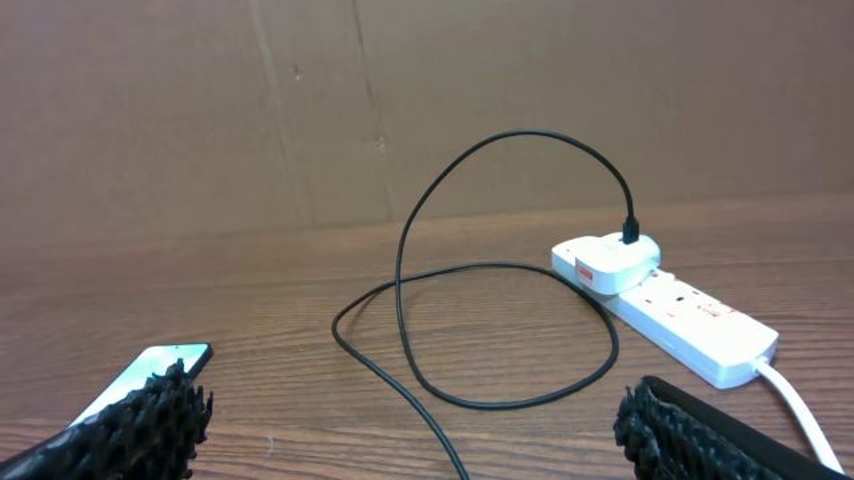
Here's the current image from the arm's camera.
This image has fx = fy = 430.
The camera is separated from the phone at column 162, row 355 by 42 cm.
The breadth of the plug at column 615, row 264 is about 7 cm.
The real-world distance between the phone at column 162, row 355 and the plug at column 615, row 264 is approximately 43 cm.
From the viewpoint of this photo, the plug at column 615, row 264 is 37 cm away.
